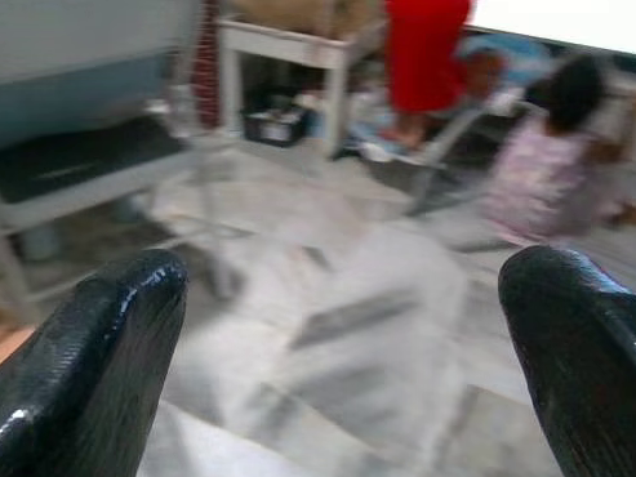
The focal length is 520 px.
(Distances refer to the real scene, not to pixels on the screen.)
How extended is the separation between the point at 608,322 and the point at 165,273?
6.9 centimetres

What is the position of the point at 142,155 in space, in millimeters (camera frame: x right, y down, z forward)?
(-330, -156, 970)

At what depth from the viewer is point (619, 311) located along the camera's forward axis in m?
0.071

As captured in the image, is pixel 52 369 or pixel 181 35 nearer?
pixel 52 369

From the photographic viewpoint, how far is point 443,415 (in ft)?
3.333

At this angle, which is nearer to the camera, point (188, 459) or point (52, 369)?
point (52, 369)

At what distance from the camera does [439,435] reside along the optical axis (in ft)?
3.218

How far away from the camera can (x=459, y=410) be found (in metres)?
1.026

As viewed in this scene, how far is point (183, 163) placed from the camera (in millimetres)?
1011

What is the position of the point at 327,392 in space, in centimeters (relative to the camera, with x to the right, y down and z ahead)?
(1.8, 30.7, 104.0)

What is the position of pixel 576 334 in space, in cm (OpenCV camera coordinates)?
(3.8, 1.4, 7.7)

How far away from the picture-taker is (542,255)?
0.311ft

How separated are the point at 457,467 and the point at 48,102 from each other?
957mm

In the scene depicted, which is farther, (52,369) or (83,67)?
(83,67)

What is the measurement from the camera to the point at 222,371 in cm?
106.0

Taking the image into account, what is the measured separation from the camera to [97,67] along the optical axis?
34.08 inches

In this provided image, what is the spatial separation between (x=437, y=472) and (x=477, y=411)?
16.0 cm

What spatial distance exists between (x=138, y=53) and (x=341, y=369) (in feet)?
2.357

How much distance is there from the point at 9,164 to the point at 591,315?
101.9cm

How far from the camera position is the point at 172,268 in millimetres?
97

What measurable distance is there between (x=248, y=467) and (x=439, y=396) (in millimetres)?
399
